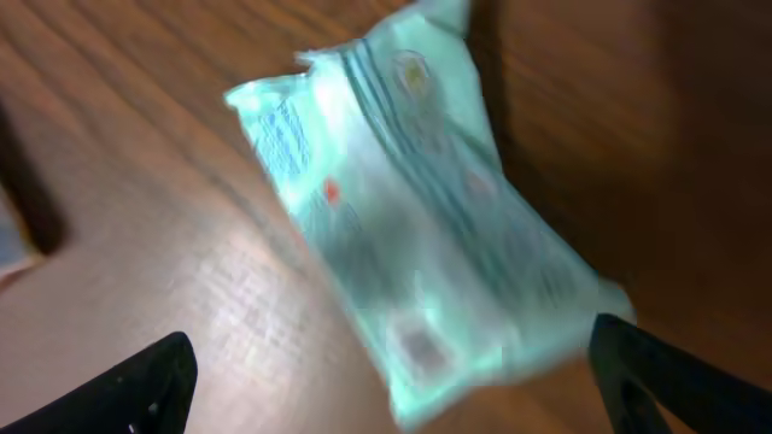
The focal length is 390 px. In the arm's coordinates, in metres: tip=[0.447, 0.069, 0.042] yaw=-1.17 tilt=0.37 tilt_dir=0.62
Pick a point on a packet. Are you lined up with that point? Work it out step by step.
Packet: at (473, 297)
Going straight down, the gripper lands at: (391, 310)
Offset right in the image: about 0.026 m
Offset up in the image: about 0.007 m
Image right, in the arm's axes = (cos(yaw), sin(yaw)) = (cos(-1.17), sin(-1.17)) = (0.390, -0.921)
Image up, in the arm's axes = (-sin(yaw), cos(yaw)) = (0.921, 0.390)
Move = offset right * image right + offset up * image up = 0.026 * (0.390, -0.921) + 0.007 * (0.921, 0.390) = (0.017, -0.021) m
New position = tip + move = (0.447, 0.069) + (0.017, -0.021) = (0.464, 0.048) m
Length of the move = sqrt(0.017^2 + (-0.021)^2) = 0.027 m
Lined up (within 0.02 m)? 0.027 >= 0.02, so no
